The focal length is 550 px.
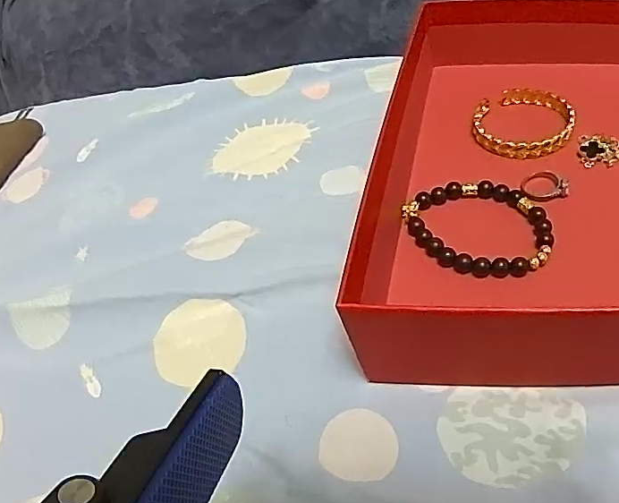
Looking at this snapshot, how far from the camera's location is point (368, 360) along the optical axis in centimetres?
19.7

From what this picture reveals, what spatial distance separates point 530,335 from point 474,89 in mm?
211

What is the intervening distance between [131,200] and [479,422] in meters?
0.24

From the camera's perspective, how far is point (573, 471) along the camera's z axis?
0.16m

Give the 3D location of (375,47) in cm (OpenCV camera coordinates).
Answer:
(8.8, -29.7, 77.1)

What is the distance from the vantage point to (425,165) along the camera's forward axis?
0.29 m

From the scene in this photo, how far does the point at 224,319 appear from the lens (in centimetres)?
25.0

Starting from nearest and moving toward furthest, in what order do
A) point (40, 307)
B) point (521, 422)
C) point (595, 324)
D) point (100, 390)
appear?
point (595, 324)
point (521, 422)
point (100, 390)
point (40, 307)

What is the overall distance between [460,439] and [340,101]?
237 mm

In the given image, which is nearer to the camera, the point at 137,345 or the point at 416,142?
the point at 137,345

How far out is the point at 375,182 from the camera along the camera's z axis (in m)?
0.22

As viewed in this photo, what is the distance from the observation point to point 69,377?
250 millimetres

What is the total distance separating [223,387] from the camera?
102 mm

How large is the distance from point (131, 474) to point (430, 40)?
1.084 ft

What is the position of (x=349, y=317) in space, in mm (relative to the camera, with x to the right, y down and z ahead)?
(13, 21, 180)

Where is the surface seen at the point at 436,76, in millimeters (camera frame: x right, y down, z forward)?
(80, -115, 345)

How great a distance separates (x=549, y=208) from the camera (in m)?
0.25

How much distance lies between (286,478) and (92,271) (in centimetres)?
16.7

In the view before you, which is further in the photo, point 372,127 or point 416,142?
point 372,127

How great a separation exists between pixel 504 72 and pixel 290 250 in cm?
18.7

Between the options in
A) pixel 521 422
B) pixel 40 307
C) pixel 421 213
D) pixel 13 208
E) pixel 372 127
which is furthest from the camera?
pixel 13 208

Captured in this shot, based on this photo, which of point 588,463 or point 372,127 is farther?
point 372,127

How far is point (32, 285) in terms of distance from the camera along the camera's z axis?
30.2cm
